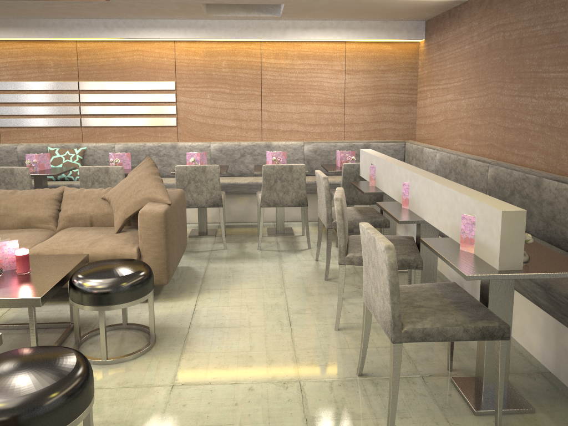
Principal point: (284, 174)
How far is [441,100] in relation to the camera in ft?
16.4

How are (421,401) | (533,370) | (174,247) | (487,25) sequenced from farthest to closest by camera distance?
(487,25) → (174,247) → (533,370) → (421,401)

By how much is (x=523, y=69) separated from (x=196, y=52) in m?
3.43

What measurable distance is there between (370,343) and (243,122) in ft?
11.5

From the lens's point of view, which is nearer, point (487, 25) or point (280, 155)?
point (487, 25)

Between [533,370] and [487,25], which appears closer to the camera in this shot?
[533,370]

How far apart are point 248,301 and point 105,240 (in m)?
1.02

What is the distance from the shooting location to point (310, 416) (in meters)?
2.03

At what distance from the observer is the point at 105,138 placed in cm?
559

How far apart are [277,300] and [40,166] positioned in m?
2.87

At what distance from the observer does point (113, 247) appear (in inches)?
123

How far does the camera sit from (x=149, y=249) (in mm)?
3099

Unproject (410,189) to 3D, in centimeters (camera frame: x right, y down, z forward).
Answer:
(75, 9, 291)

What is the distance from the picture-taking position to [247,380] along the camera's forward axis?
2.30m

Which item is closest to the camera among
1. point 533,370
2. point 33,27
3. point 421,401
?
point 421,401

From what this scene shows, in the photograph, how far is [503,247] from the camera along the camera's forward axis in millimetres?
1844

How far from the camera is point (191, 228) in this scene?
16.7ft

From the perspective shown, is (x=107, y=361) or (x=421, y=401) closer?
(x=421, y=401)

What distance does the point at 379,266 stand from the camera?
6.37ft

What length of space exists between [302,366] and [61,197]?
227 cm

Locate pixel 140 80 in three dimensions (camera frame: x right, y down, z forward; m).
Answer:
(-1.62, -1.06, 5.52)

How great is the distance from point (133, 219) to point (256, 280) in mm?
994

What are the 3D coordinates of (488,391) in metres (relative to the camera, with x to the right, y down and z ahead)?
(0.88, 0.94, 2.12)
